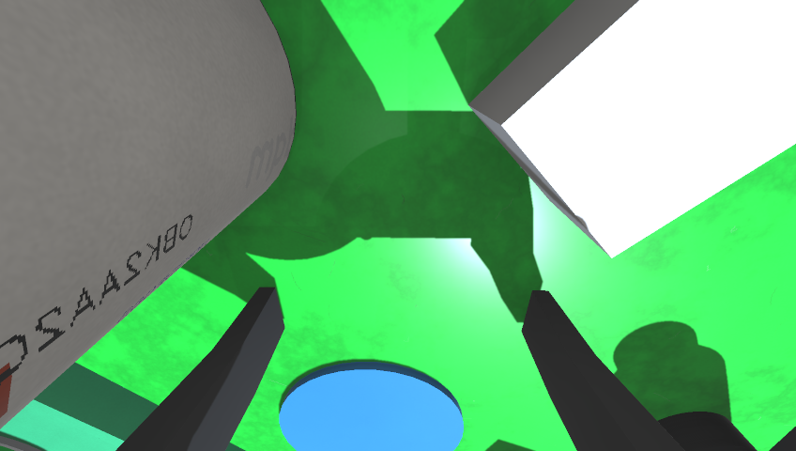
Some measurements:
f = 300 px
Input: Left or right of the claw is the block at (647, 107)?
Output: Right
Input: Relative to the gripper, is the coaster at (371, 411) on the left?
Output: Yes
